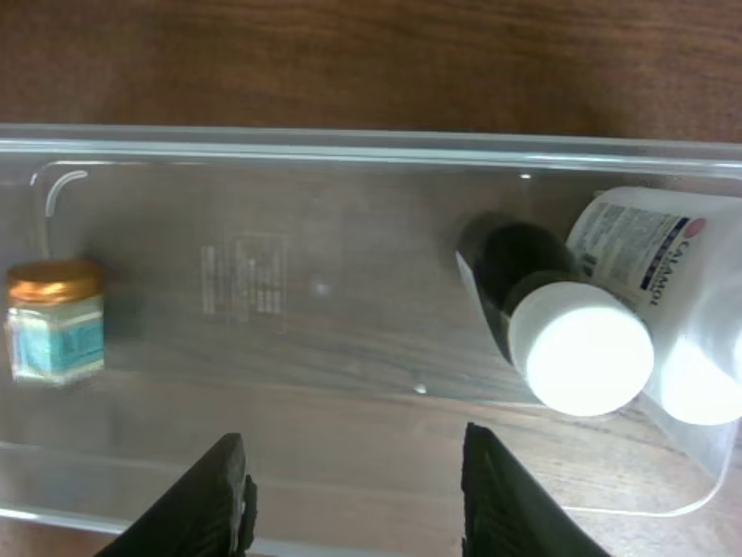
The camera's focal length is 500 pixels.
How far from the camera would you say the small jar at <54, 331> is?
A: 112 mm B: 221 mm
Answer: B
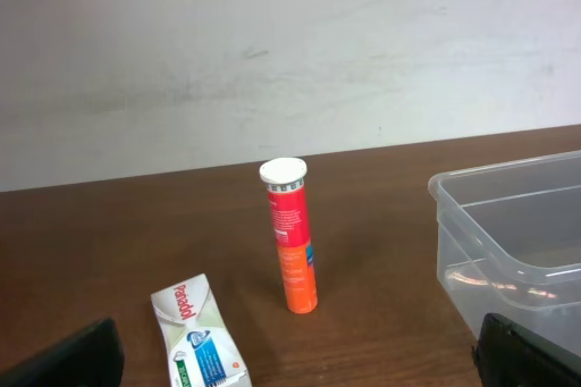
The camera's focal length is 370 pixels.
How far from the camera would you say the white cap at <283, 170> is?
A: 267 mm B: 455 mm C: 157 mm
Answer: A
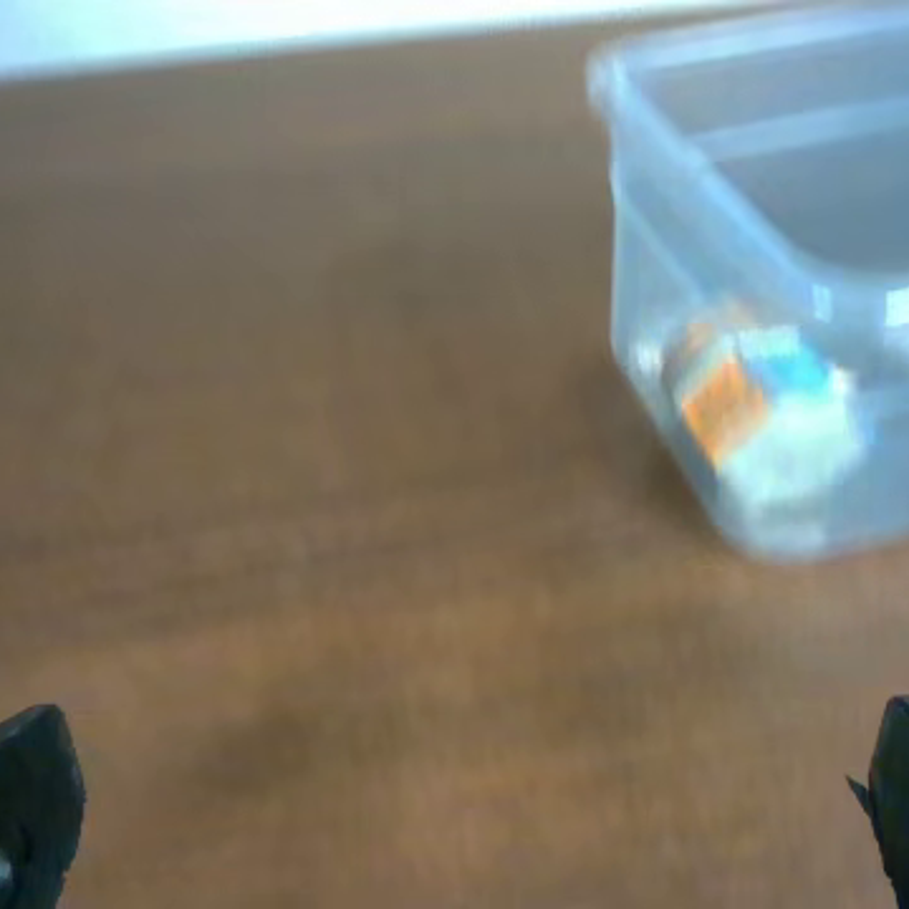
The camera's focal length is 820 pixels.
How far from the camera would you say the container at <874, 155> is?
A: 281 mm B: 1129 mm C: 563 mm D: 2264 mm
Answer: A
